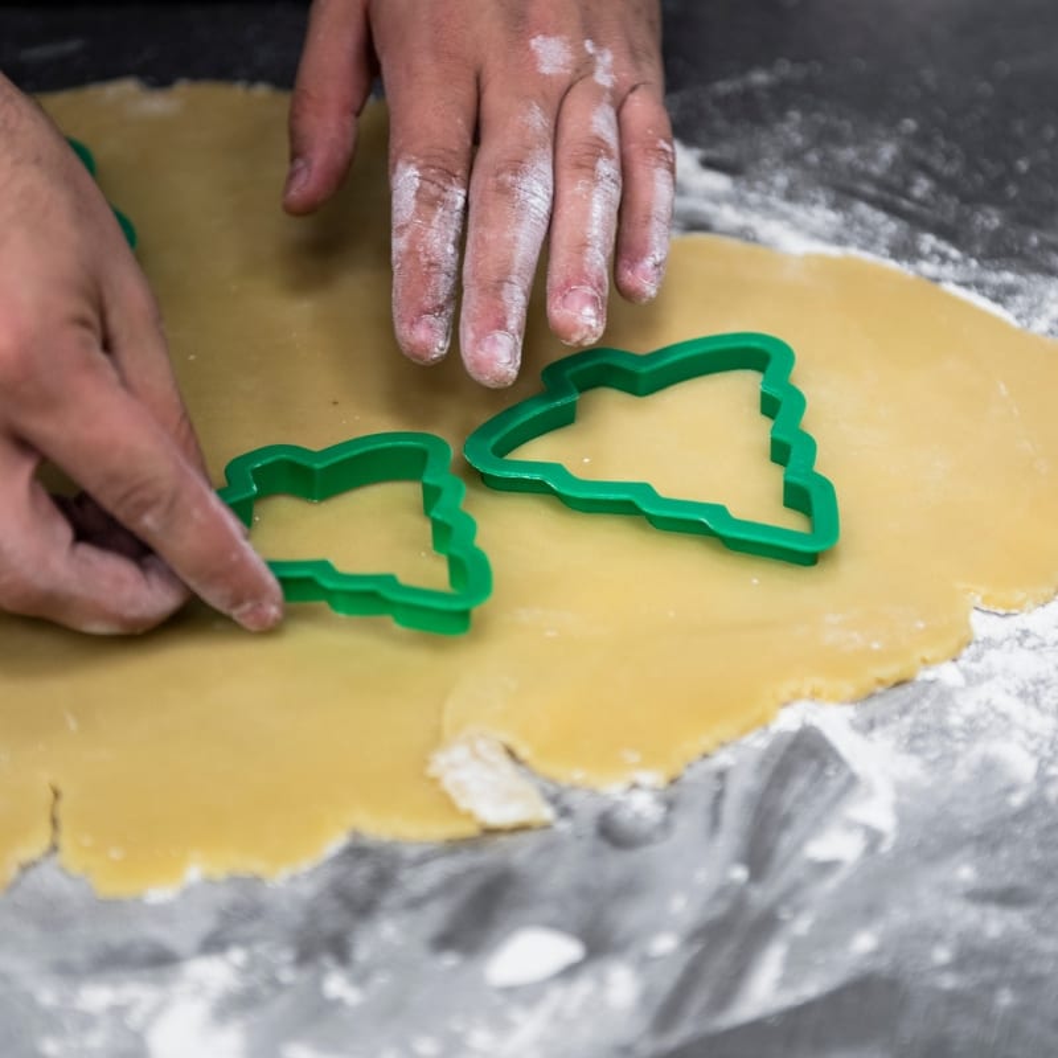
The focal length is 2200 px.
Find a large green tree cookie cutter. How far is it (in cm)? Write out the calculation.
Position in the image: (642, 492)
Opposite edges: (480, 426), (829, 482)
Apparent size = √((829 − 480)² + (482 − 426)²) = 353 px
Physical size ≈ 8.8 cm
Depth = focal length × physical size / apparent size = 2200 × 8.8 / 353 = 54.8 cm
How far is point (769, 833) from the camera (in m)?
0.48
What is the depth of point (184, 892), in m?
0.47
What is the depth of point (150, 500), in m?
0.47
